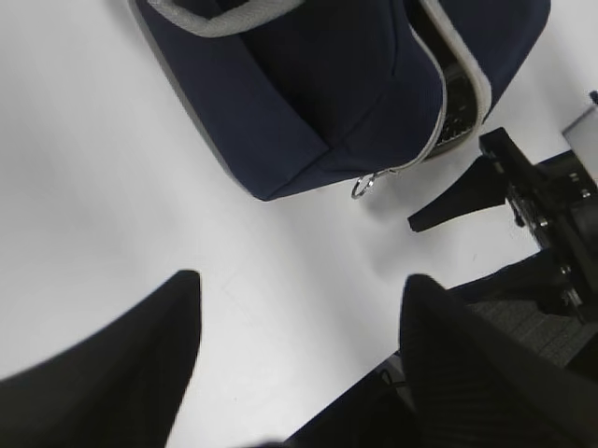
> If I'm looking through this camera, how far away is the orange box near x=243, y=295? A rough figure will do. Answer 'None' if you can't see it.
None
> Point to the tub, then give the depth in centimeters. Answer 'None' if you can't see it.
None
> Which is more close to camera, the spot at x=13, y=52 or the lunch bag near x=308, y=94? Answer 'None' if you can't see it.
the lunch bag near x=308, y=94
